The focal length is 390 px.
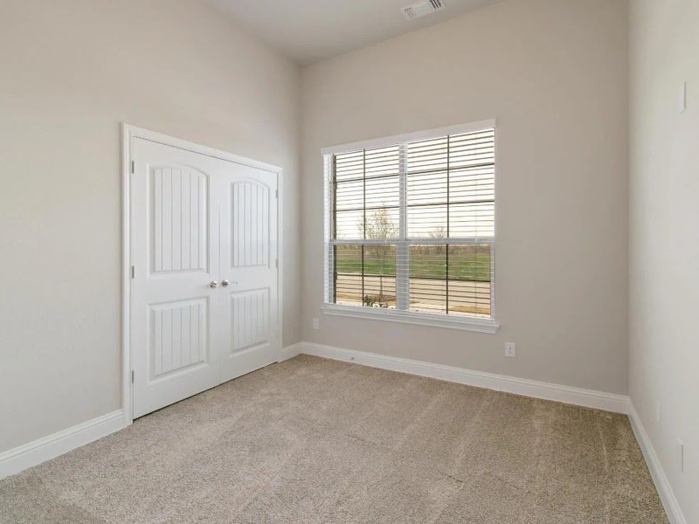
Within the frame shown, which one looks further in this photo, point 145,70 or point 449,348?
point 449,348

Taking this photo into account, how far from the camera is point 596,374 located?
299 centimetres

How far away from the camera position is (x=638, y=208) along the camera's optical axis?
8.38 feet

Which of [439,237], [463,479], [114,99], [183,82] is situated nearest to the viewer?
[463,479]

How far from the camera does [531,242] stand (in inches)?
127

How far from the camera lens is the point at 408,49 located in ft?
12.4

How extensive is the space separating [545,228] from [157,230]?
3048mm

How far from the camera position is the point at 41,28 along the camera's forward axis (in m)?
2.25

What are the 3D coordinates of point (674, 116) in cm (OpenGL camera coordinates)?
(146, 65, -177)

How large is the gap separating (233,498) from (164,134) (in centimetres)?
253

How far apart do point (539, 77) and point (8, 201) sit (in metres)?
3.76

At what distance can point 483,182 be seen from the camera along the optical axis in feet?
11.3

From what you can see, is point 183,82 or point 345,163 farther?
point 345,163

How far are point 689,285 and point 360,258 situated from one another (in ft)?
9.48

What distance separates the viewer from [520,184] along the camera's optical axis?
3257mm

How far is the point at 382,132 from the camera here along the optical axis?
3930 millimetres

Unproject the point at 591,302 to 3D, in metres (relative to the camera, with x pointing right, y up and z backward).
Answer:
(1.85, -0.31, -2.99)

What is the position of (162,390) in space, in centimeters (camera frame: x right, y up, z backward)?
(-144, -99, -296)

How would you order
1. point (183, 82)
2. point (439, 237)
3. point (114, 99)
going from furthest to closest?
point (439, 237) > point (183, 82) > point (114, 99)

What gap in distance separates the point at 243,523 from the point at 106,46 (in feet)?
9.79

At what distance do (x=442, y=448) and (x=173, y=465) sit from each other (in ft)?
5.19

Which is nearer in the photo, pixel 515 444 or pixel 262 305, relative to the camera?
pixel 515 444

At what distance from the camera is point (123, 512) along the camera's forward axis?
70.6 inches
